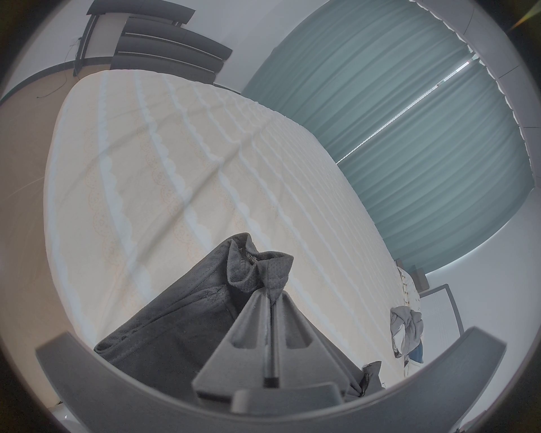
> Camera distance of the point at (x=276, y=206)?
27.2 centimeters.
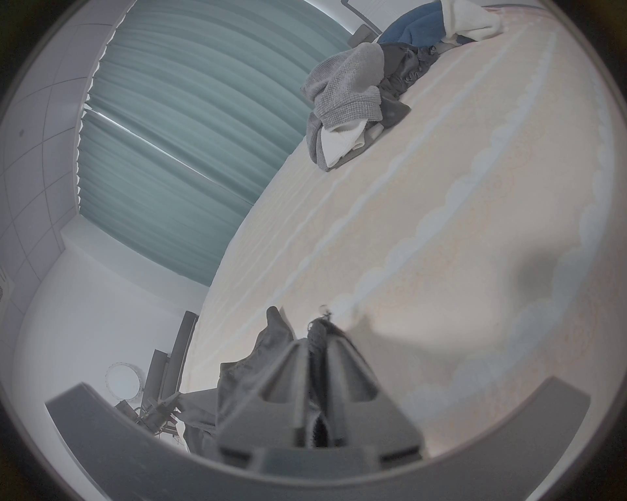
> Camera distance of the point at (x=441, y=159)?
10.3 centimeters.
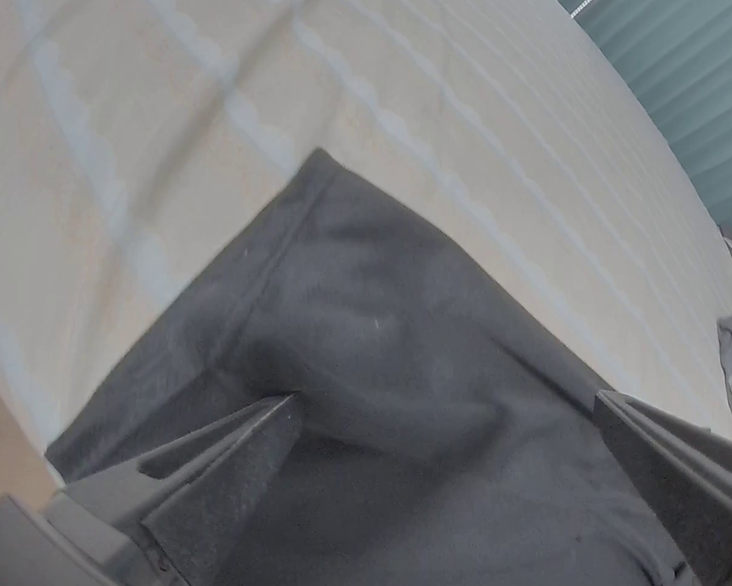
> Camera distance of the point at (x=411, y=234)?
14.5 centimeters.
